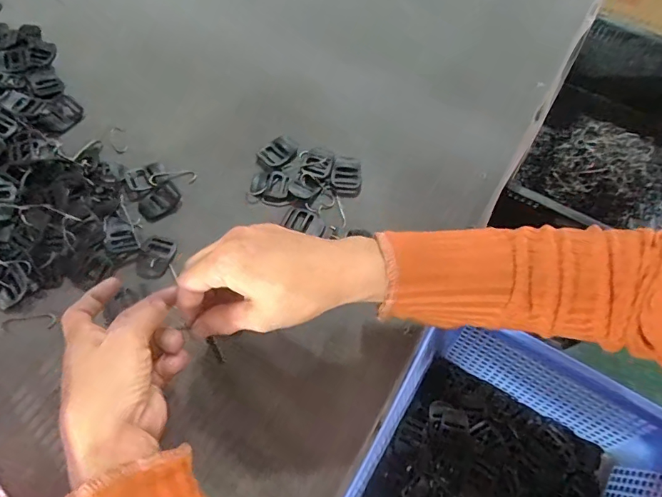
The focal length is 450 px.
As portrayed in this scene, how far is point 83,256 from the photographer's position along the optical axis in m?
0.395

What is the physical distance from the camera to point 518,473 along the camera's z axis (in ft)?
1.403

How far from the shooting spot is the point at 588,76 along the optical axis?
70.4 cm

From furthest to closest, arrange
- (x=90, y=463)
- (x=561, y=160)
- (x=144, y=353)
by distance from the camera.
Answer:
(x=561, y=160) → (x=144, y=353) → (x=90, y=463)

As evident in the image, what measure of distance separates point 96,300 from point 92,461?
0.134 m

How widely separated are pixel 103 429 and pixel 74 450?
0.015m

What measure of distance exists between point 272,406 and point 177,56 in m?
0.386

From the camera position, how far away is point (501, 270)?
11.26 inches

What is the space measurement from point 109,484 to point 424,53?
59.4cm

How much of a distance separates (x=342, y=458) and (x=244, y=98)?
35.7 centimetres

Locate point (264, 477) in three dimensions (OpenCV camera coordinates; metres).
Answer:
(-0.048, 0.166, 0.326)

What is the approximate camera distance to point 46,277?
1.254ft

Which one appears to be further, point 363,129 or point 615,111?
point 615,111

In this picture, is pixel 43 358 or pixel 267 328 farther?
pixel 43 358

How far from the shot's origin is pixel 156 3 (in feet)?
1.726

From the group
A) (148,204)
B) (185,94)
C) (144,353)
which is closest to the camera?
(144,353)

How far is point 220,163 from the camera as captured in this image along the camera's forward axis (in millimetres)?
446

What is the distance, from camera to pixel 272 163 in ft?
1.456

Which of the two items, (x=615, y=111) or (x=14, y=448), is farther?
(x=615, y=111)

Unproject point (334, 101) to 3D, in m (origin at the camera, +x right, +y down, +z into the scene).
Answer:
(0.003, -0.155, 0.472)

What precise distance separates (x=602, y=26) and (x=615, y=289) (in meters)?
0.544

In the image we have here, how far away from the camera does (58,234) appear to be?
39.3cm

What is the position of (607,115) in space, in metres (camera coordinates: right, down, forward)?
(0.454, -0.219, 0.734)
